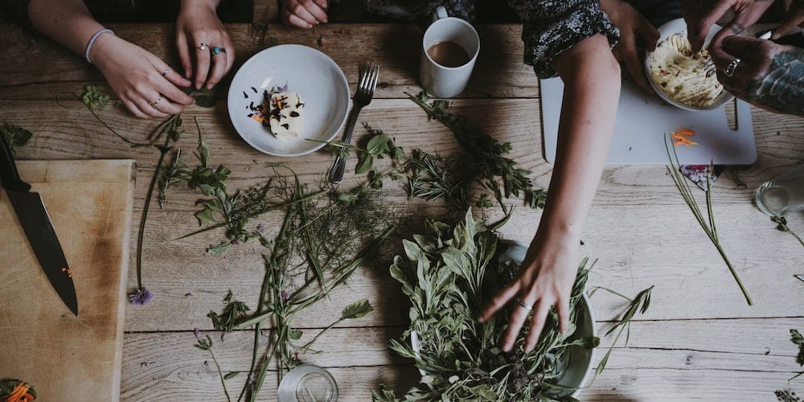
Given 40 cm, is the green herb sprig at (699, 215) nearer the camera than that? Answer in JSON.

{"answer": false}

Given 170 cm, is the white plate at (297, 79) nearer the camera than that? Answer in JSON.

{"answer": true}

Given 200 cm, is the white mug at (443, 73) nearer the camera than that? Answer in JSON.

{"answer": true}

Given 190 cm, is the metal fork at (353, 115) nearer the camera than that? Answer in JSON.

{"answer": true}

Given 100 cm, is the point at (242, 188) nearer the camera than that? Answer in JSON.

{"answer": true}

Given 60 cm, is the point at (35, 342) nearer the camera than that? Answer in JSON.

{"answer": false}

